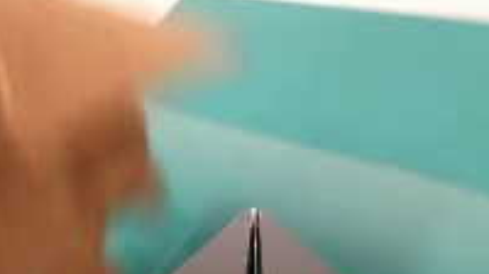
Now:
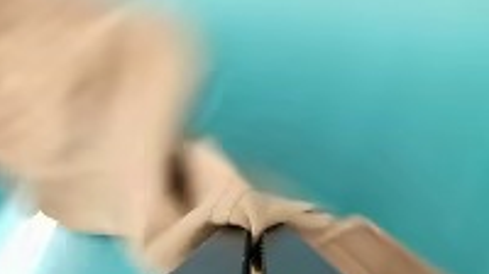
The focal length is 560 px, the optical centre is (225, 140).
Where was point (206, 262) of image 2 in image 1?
on the gripper
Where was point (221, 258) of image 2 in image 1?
on the gripper
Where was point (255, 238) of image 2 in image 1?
on the gripper
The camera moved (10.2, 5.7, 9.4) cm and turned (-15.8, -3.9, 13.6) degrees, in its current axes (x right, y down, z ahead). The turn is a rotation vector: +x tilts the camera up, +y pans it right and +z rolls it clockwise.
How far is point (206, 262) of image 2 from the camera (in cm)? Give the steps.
Same point in image 1: it moves with the camera, so can't triangulate
Estimated depth: about 12.8 cm
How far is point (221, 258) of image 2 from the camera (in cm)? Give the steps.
Same point in image 1: it moves with the camera, so can't triangulate
Estimated depth: about 13.0 cm
